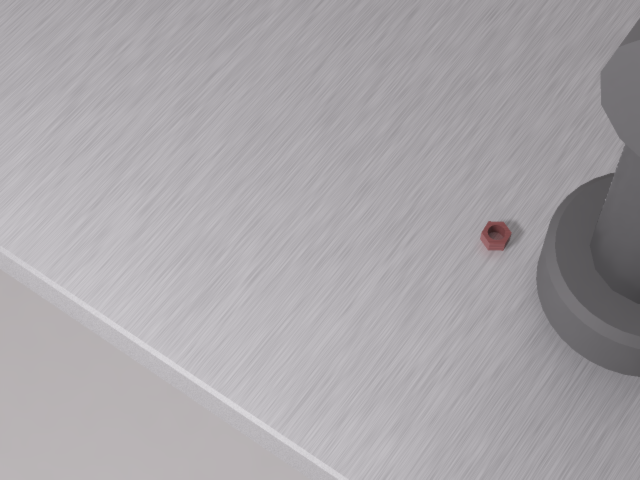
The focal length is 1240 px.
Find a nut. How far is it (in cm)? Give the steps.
Position in the image: (499, 229)
Edges: (480, 236), (510, 236)
Size in pixels = 510 - 480 = 30 px
True size ≈ 1.5 cm
Distance from the camera = focal length · true size / size in pixels = 1240 · 1.5 / 30 = 62.0 cm
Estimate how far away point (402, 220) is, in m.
0.614
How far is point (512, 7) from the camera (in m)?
0.685
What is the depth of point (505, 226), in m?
0.604
